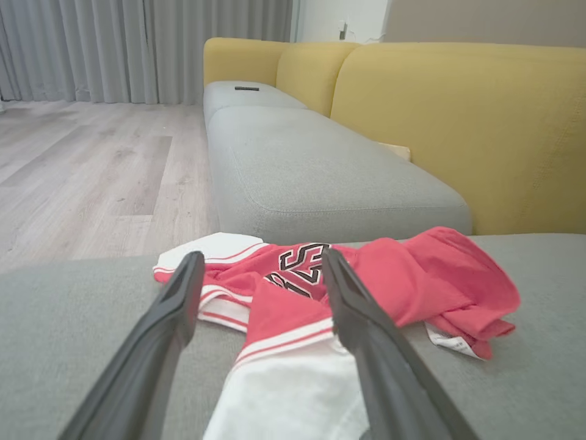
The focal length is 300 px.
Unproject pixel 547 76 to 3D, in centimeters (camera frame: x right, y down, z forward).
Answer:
(52.5, -29.7, 65.9)

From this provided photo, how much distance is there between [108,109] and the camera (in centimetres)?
280.8

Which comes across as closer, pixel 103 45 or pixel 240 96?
pixel 240 96

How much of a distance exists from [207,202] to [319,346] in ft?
3.859

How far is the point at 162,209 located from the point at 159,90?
2.606 metres

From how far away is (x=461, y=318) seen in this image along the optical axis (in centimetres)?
27.0

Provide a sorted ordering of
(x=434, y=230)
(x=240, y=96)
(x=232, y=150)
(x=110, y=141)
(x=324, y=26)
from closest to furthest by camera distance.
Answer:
(x=434, y=230)
(x=232, y=150)
(x=240, y=96)
(x=110, y=141)
(x=324, y=26)

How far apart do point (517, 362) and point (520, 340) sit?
32mm

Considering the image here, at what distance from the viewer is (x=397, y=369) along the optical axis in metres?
0.064

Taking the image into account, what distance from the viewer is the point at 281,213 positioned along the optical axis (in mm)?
595

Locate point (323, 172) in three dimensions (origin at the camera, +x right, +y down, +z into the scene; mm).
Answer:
(70, -111, 718)

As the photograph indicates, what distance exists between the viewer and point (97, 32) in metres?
2.757

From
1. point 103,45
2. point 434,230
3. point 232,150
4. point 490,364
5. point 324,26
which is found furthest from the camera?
point 103,45

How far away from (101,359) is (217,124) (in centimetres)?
116.4

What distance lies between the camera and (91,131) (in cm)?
208.3

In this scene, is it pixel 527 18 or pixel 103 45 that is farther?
pixel 103 45

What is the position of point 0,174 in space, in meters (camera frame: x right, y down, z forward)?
(-1.435, -0.230, 1.296)

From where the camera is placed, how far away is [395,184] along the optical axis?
0.727m

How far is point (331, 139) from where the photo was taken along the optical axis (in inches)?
38.71

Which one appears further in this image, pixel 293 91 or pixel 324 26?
pixel 324 26

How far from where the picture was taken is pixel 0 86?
8.847 ft

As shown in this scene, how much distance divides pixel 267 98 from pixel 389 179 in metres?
1.163

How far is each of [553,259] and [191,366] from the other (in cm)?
52.4
